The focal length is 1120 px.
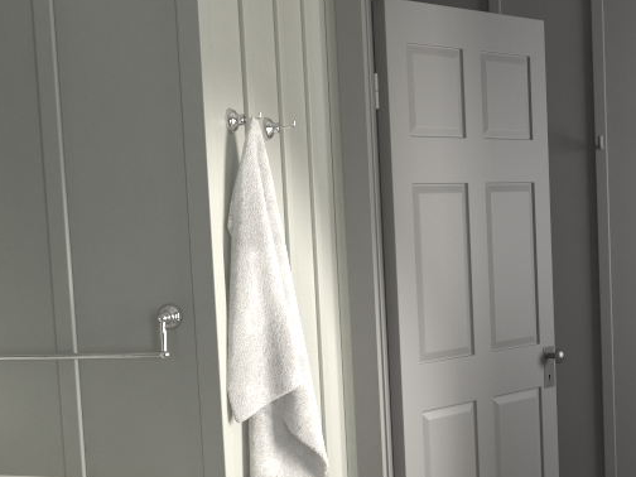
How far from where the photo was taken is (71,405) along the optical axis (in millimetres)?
2623

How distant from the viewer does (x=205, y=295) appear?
252cm

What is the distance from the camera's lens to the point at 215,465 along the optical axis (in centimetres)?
252

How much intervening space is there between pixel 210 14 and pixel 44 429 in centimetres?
106

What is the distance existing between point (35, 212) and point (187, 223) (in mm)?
392

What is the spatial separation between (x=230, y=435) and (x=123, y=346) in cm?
33

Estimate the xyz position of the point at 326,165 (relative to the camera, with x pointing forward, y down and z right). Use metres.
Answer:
(3.43, -0.22, 0.03)

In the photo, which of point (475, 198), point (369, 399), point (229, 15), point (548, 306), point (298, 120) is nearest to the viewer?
point (229, 15)

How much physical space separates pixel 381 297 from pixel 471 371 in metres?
0.47

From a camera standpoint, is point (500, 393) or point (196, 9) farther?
point (500, 393)

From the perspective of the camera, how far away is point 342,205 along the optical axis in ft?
11.4

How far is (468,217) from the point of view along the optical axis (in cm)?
373

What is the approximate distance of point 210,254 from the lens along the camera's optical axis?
8.26 feet

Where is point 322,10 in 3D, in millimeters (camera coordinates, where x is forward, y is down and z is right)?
(3467, -690, 14)

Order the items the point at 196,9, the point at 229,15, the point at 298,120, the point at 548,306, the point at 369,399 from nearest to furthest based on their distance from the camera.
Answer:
the point at 196,9, the point at 229,15, the point at 298,120, the point at 369,399, the point at 548,306

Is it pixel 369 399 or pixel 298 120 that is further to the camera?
pixel 369 399

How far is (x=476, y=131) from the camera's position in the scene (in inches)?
148

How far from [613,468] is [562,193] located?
114cm

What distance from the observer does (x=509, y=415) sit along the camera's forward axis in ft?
12.6

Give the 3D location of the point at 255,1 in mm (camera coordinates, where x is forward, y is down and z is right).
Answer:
(2899, -600, -159)

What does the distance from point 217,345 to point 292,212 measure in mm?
639

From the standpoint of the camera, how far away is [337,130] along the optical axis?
3.48 meters

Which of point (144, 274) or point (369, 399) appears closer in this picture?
point (144, 274)
